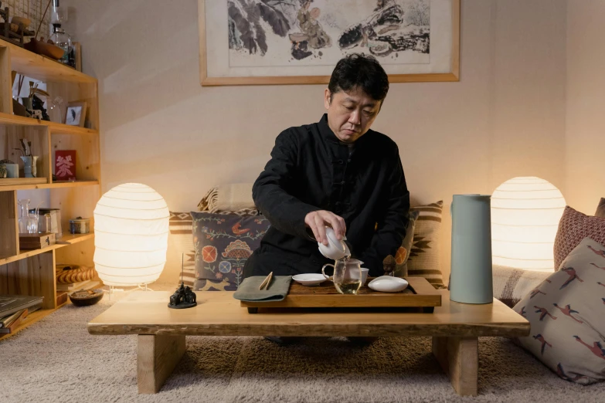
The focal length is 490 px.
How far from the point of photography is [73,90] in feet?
10.5

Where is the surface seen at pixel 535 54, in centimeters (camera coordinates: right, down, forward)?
(148, -93, 310)

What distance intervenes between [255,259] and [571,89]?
2.31m

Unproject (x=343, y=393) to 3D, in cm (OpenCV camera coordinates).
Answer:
(13, 62, 159)

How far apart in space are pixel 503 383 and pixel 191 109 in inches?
95.4

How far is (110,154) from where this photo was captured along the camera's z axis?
3.25 meters

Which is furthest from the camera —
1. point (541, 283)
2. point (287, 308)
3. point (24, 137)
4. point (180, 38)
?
point (180, 38)

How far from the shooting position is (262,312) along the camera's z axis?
1.53 meters

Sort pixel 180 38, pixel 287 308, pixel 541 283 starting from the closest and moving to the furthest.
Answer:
pixel 287 308 < pixel 541 283 < pixel 180 38

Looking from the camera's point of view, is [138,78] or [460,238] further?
[138,78]

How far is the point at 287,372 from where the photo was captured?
5.77ft

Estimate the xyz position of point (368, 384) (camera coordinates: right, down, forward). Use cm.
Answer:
(22, 62, 166)

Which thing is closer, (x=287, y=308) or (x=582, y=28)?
(x=287, y=308)

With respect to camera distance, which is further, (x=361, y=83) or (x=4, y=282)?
(x=4, y=282)

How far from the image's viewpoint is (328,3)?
3.09m

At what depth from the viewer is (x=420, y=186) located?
10.5ft

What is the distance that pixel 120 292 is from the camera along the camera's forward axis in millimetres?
3000

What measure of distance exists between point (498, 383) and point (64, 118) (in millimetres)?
2826

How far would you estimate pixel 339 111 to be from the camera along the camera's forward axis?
1.87m

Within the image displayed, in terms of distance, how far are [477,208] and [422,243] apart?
129 cm

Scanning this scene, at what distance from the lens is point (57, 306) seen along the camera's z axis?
2.75 meters

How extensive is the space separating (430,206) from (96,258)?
1988 mm

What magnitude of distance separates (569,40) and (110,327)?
121 inches
